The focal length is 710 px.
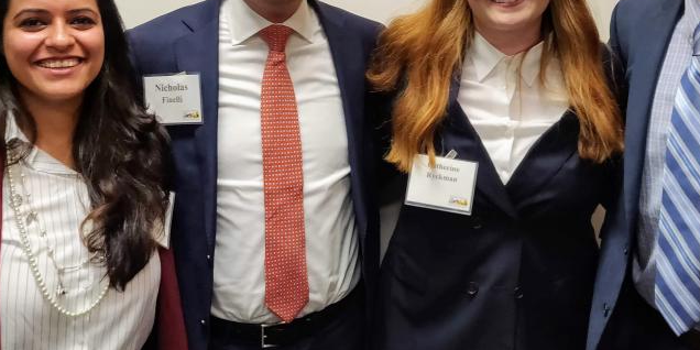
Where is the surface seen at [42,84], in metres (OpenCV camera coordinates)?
(-0.62, -0.19, 1.48)

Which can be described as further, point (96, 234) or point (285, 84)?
point (285, 84)

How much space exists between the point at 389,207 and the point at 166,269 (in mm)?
776

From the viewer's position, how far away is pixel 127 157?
160 centimetres

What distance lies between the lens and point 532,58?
70.6 inches

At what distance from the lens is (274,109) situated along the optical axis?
1798 millimetres

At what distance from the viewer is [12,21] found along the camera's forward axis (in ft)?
4.87

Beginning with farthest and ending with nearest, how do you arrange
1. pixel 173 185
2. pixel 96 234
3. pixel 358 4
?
pixel 358 4 → pixel 173 185 → pixel 96 234

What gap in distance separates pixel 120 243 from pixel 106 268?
6 centimetres

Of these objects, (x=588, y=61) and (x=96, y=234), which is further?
(x=588, y=61)

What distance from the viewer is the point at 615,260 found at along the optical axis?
167cm

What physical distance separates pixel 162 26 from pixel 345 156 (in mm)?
579

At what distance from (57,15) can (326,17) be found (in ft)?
2.32

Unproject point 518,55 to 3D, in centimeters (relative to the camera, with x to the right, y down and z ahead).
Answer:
(43, -31, 180)

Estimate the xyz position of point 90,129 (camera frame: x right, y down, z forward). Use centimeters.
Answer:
(-56, -10, 158)

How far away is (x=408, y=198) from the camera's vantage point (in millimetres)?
1773

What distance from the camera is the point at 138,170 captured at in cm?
162

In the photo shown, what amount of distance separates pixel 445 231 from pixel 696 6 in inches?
31.1

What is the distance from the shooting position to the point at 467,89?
1.81 meters

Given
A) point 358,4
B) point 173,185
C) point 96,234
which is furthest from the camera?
point 358,4

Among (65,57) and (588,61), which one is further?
(588,61)

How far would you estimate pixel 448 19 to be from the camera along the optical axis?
1876mm

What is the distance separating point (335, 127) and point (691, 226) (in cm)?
90
